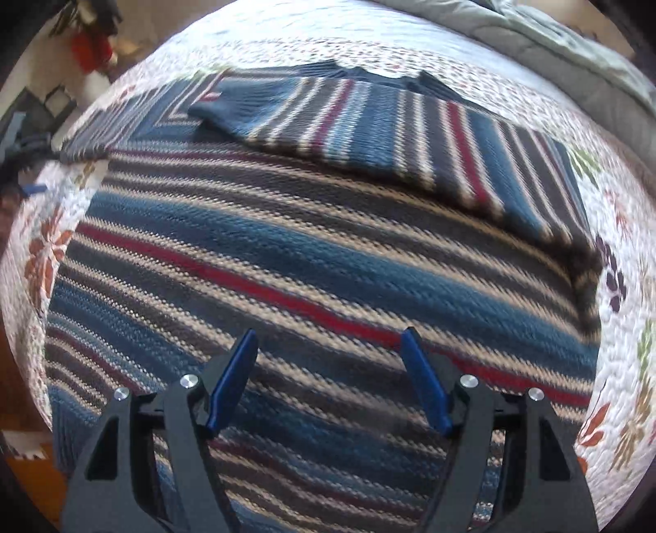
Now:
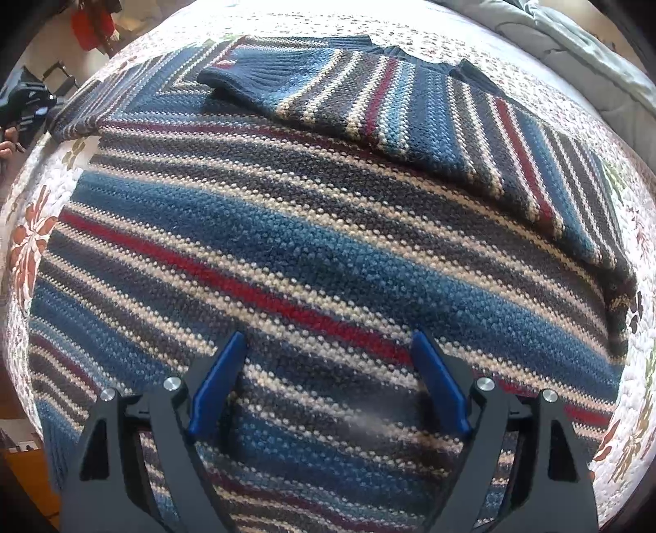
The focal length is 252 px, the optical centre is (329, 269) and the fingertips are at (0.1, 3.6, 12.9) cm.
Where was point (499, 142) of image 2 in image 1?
[442, 143]
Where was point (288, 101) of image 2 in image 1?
[257, 130]
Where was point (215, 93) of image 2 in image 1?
[203, 124]
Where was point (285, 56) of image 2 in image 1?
[259, 88]
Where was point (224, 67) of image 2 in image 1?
[210, 100]
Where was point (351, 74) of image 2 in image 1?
[312, 100]
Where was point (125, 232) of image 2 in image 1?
[134, 239]
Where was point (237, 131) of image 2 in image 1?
[219, 157]
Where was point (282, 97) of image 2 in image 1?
[253, 127]
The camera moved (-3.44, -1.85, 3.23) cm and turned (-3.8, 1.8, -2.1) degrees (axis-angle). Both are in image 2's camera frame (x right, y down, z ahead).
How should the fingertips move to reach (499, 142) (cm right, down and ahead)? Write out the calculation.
In image 1: (442, 143)
Lens distortion: too large to triangulate
Depth by eye ≈ 13.5 cm
Right of the camera ≈ 12.3 cm
Down from the camera ≈ -9.2 cm
From the fingertips = (right, down, depth) - fingertips = (12.3, -9.2, 13.5) - (0.1, 3.6, 12.9) = (12.2, -12.8, 0.6) cm
Between the fingers? no
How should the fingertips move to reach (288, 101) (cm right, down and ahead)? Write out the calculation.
In image 1: (257, 130)
Lens distortion: too large to triangulate
Depth by eye ≈ 13.8 cm
Right of the camera ≈ -2.7 cm
Down from the camera ≈ -11.1 cm
From the fingertips = (right, down, depth) - fingertips = (-2.7, -11.1, 13.8) - (0.1, 3.6, 12.9) = (-2.8, -14.7, 0.9) cm
Between the fingers? no
